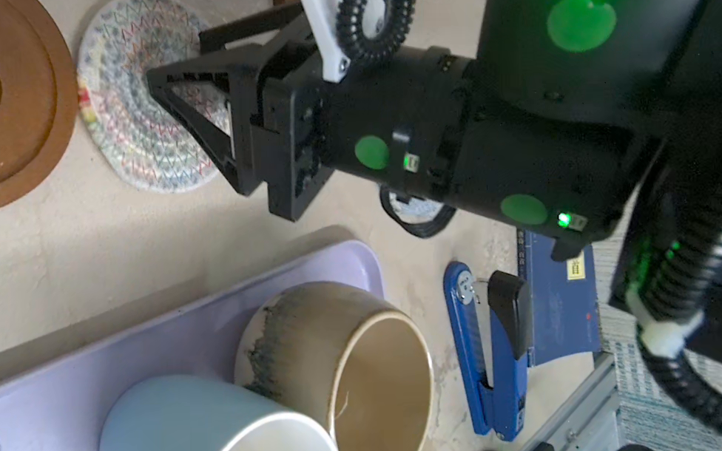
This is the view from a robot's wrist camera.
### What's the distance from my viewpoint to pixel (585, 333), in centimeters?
About 65.1cm

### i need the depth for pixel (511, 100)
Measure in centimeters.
About 17.1cm

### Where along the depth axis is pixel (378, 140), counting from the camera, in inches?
About 8.0in

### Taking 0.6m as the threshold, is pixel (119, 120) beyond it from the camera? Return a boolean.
False

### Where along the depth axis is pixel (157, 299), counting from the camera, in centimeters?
About 25.8cm

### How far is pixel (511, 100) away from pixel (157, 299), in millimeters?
About 194mm

